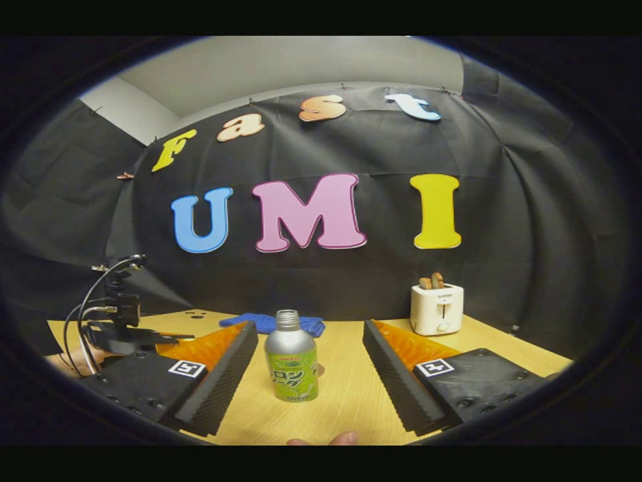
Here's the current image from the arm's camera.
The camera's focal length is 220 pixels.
<question>Does the camera see pixel (370, 222) at a greater distance than pixel (212, 397)? Return a boolean.</question>
<answer>true</answer>
<question>How far away does pixel (287, 148) sit from the point where this was shot? No need to be exact. Say it as you would aloud.</question>
<answer>eight hundred fifty-eight millimetres</answer>
<question>What's the camera's distance to pixel (195, 194)? No need to be exact. Say it as you would aloud.</question>
<answer>nine hundred twenty-one millimetres</answer>
<question>Checking: how far is pixel (192, 371) from my camera right now? No need to be exact. Say it as you would aloud.</question>
<answer>sixty-three millimetres</answer>
<question>how far away is pixel (213, 169) from the camera in this shot
No need to be exact. Say it as you would aloud.</question>
<answer>nine hundred twenty-three millimetres</answer>
<question>Estimate how far from the lens pixel (204, 264) is. No need to be exact. Say it as you would aloud.</question>
<answer>eight hundred seventy-two millimetres</answer>
<question>If you measured straight from pixel (212, 397) to pixel (195, 194) with a ruler, what would you get? No need to be exact. Say it as you would aloud.</question>
<answer>one thousand eighty-three millimetres</answer>
